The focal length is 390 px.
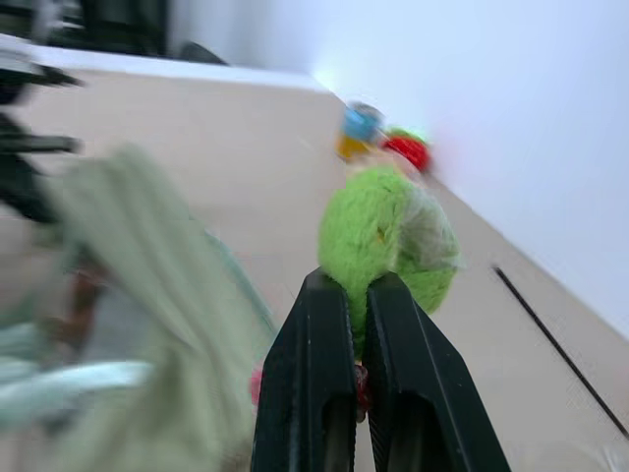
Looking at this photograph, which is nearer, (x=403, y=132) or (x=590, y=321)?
(x=590, y=321)

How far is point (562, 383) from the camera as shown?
0.40 m

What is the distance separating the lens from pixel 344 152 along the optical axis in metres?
0.69

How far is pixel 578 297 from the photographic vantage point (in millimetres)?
536

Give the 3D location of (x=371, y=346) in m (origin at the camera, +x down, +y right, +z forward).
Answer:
(0.021, 0.011, 0.072)

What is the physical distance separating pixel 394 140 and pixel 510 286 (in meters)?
0.34

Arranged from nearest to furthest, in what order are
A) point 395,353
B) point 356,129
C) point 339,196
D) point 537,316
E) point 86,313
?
point 395,353 < point 339,196 < point 86,313 < point 537,316 < point 356,129

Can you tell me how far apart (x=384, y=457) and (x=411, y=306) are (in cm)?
2.7

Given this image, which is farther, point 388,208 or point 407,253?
point 407,253

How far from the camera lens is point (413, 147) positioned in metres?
0.71

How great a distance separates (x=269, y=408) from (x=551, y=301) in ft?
1.84

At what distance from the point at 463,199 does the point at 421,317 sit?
66.4 centimetres

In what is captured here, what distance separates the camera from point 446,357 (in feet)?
0.22

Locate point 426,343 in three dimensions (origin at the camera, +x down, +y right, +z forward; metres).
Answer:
(0.019, 0.020, 0.067)

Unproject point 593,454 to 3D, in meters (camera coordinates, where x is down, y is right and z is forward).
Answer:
(0.197, 0.252, 0.344)

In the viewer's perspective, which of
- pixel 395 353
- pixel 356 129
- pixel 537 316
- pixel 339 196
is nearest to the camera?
pixel 395 353

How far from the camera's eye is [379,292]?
0.258 feet

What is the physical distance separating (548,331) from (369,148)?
15.38 inches

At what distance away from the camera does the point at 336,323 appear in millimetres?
69

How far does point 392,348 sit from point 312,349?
0.045 feet

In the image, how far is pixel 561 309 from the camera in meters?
0.50

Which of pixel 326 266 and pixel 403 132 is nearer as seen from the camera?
pixel 326 266

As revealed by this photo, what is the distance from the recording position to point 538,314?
19.06 inches
